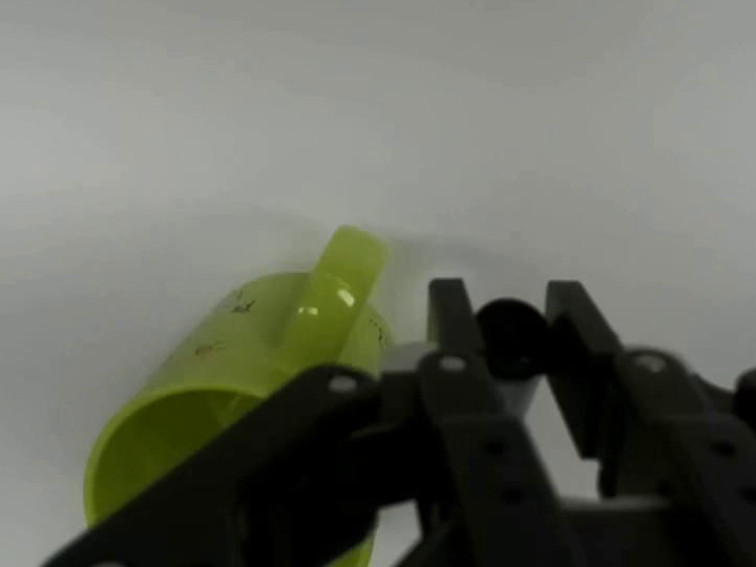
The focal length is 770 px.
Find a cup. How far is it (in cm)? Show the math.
Pixel: (264, 334)
Edge pixels: (88, 461), (367, 296)
Size in the image = √((367 - 88)² + (461 - 296)²) = 324 px
Actual size ≈ 9.2 cm
Distance from the camera = focal length × actual size / size in the image = 770 × 9.2 / 324 = 21.9 cm
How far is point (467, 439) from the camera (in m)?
0.10
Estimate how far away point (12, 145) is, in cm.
29.7
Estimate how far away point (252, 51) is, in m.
0.27
